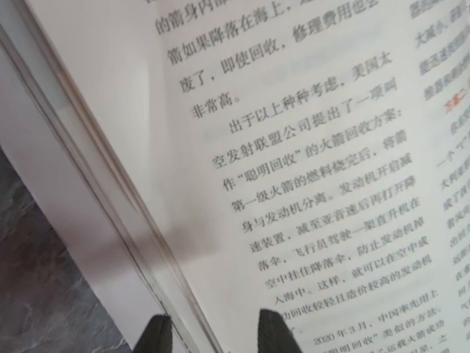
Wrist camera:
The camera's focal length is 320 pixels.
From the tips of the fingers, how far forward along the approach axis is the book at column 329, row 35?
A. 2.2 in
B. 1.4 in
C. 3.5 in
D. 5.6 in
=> B
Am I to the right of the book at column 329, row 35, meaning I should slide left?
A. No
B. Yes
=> A
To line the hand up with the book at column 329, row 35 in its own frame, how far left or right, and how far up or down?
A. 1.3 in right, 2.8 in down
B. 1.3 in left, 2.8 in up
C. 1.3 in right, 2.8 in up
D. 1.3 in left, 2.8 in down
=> C
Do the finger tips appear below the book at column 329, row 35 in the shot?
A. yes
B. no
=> A
